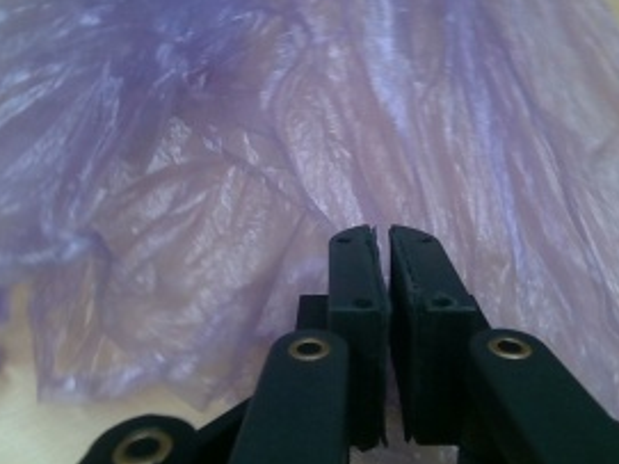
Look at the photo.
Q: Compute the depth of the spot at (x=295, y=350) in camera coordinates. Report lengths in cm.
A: 6.8 centimetres
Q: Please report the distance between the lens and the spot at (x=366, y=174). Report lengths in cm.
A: 12.0 centimetres
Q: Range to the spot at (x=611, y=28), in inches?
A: 6.2 inches
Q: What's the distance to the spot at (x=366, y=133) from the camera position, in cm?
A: 12.7 centimetres
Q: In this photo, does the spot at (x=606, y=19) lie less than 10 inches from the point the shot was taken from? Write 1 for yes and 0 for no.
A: 1
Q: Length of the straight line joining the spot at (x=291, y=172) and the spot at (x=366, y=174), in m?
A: 0.018 metres
